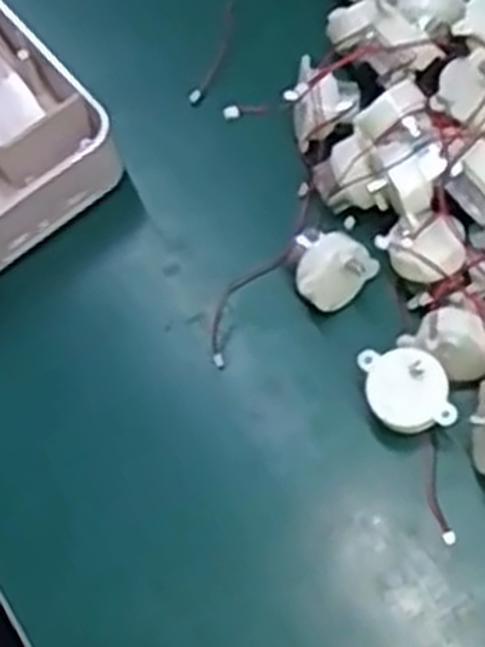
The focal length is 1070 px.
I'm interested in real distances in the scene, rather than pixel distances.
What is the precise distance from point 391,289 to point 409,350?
4.2 centimetres

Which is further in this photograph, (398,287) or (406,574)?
(398,287)

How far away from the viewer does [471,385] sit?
0.44 meters

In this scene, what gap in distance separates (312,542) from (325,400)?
0.06 meters

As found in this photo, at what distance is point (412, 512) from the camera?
1.411 ft

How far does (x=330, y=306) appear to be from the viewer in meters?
0.46

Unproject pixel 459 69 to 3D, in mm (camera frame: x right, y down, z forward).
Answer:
(99, -115, 477)

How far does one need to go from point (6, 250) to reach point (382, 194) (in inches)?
6.61

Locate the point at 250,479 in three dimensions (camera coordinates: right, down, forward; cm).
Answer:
(0.4, 6.6, 45.8)

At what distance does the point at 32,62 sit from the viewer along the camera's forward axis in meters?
0.52

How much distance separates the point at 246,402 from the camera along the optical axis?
0.46 m

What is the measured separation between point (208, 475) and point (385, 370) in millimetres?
93

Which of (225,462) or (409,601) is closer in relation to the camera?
(409,601)

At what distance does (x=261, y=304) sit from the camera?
0.47m

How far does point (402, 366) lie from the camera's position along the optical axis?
42.9 centimetres

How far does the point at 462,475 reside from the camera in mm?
427

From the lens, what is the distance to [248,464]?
0.46 metres

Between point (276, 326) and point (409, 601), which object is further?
point (276, 326)

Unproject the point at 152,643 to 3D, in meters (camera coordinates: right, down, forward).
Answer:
(-0.037, 0.132, 0.448)

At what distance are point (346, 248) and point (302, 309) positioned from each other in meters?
0.04

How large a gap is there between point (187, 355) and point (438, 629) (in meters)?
0.16
